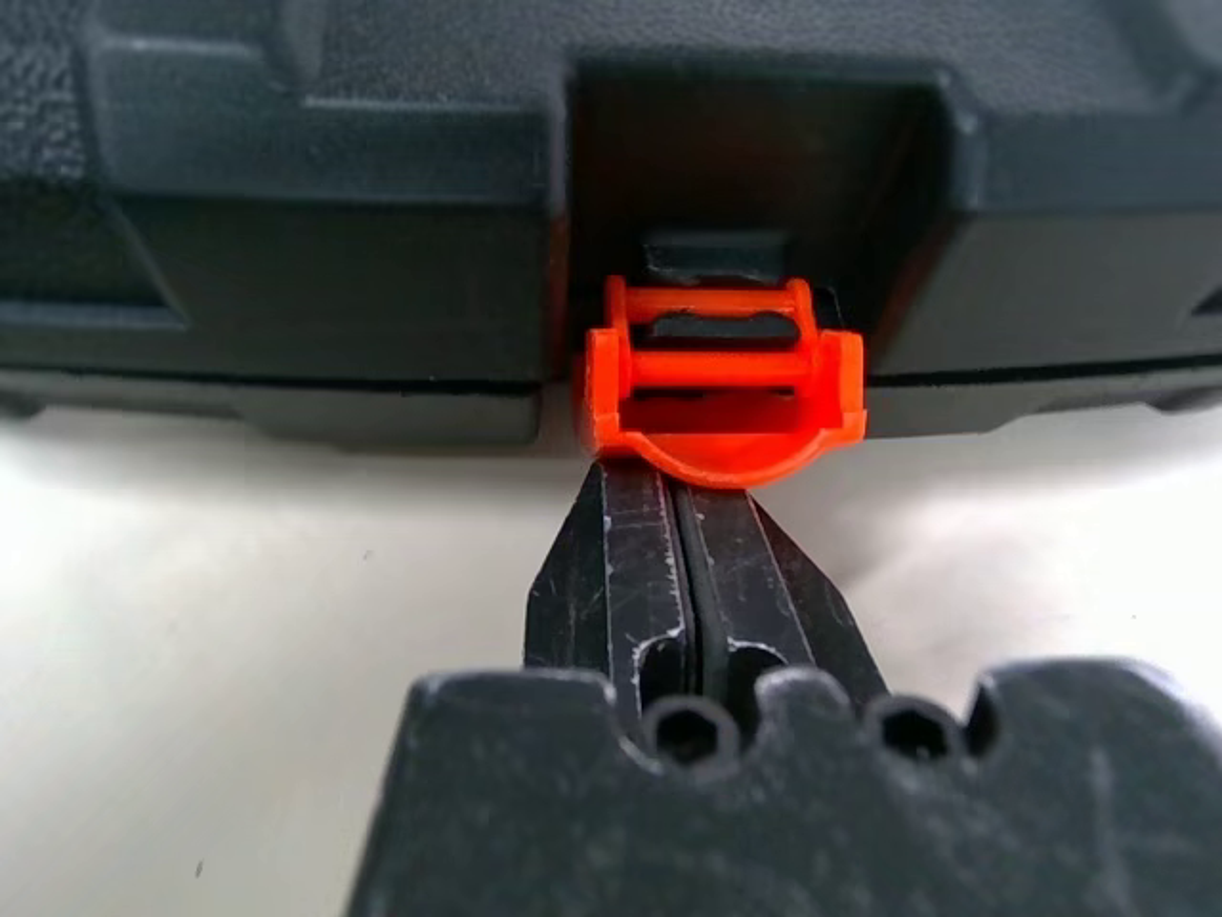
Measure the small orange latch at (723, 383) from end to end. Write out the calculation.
True size: about 2.8 cm
Edge pixels: (585, 382), (864, 385)
Size in the image = sqrt((864 - 585)^2 + (385 - 382)^2) = 279 px
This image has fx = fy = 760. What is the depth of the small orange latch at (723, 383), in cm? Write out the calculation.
Depth = focal length * true size / size in the image = 760 * 2.8 / 279 = 7.6 cm
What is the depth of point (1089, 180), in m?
0.063
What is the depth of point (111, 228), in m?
0.061
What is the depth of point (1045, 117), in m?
0.062
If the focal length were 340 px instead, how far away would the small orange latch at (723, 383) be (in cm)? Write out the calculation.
Depth = focal length * true size / size in the image = 340 * 2.8 / 279 = 3.4 cm
